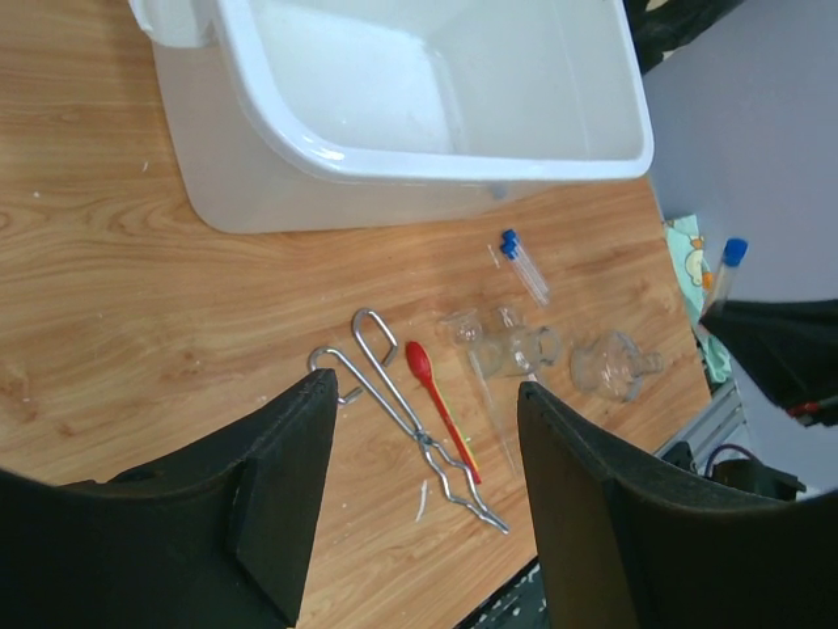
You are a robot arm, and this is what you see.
### In 3D, how far are the fingertips from the metal tweezers? Roughly is fine.
About 29 centimeters straight-line.

### From the fingertips, how far forward (along the gripper axis) is the white bin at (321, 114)? Roughly is fine.
Close to 32 centimeters.

### is the white bin on the gripper's right side
Yes or no?
no

